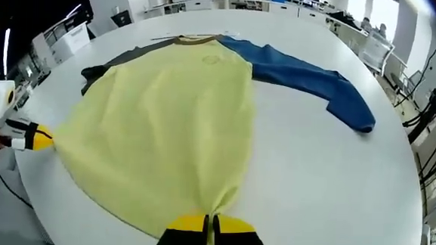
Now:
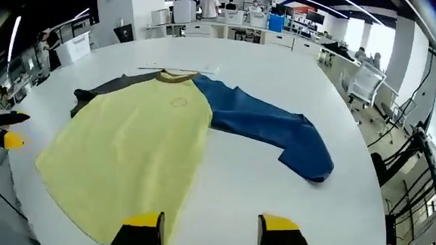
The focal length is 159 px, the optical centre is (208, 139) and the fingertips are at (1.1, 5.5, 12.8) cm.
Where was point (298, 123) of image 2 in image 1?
[335, 78]
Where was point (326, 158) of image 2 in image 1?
[367, 111]
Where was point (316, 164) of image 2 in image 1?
[360, 115]
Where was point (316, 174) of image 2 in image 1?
[363, 124]
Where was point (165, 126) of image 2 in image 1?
[201, 83]
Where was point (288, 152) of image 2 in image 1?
[334, 103]
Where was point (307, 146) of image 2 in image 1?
[348, 98]
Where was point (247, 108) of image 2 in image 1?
[283, 63]
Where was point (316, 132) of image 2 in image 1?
[353, 87]
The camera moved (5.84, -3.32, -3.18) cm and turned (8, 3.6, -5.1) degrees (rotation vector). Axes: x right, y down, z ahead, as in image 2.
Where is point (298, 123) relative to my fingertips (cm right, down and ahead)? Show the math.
In image 1: (335, 78)
Lens distortion: too large to triangulate
Depth: about 27.6 cm
Right of the camera: about 17.5 cm
Down from the camera: about -3.2 cm
From the fingertips = (right, down, depth) - fingertips = (17.5, -3.2, 27.6) - (1.1, 5.5, 12.8) = (16.4, -8.7, 14.8) cm
Between the fingers? no
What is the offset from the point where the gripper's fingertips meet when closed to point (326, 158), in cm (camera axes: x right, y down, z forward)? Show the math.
In image 1: (367, 111)
Lens distortion: too large to triangulate
Depth: about 21.3 cm
Right of the camera: about 19.6 cm
Down from the camera: about 3.1 cm
From the fingertips = (right, down, depth) - fingertips = (19.6, 3.1, 21.3) - (1.1, 5.5, 12.8) = (18.5, -2.4, 8.5) cm
Between the fingers? no
